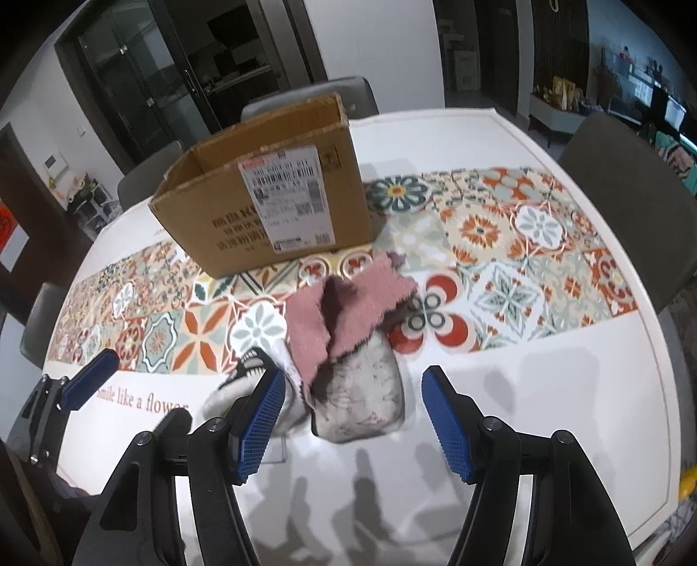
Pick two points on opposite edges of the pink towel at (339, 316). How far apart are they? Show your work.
True span: about 6.7 cm
Edge pixels: (308, 286), (364, 341)
Span in the image = sqrt((364 - 308)^2 + (341 - 286)^2) = 78 px
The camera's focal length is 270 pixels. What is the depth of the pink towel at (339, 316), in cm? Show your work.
Depth = focal length * true span / span in the image = 270 * 6.7 / 78 = 23.2 cm
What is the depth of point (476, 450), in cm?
6.7
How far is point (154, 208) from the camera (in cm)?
22.2
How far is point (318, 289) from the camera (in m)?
0.225
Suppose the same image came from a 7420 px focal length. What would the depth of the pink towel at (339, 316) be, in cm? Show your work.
Depth = focal length * true span / span in the image = 7420 * 6.7 / 78 = 637.4 cm
